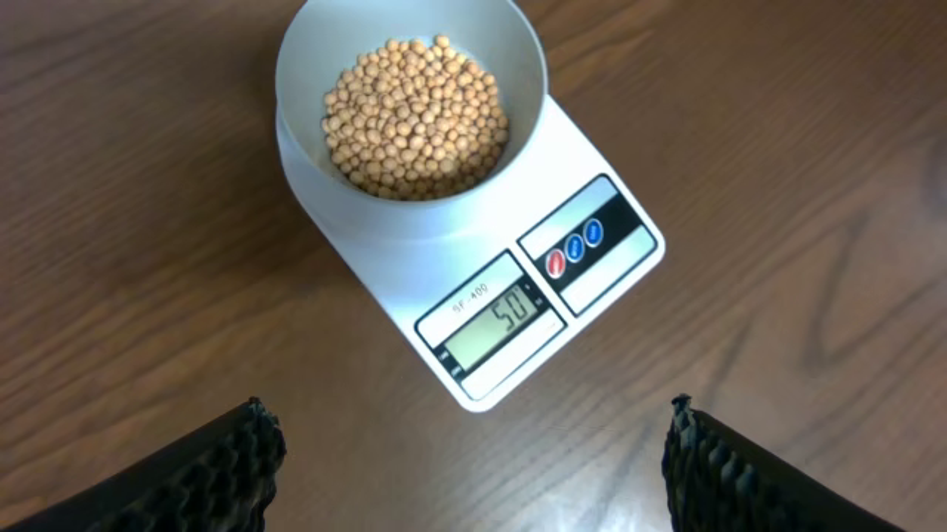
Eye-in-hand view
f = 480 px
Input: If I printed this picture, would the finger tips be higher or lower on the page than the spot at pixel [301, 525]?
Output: higher
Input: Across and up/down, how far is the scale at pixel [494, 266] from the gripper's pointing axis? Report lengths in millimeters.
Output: right 10, down 45
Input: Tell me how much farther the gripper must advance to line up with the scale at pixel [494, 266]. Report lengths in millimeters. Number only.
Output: 167
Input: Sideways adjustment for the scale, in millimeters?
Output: right 10
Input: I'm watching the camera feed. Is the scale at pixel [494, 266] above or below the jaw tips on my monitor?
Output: above
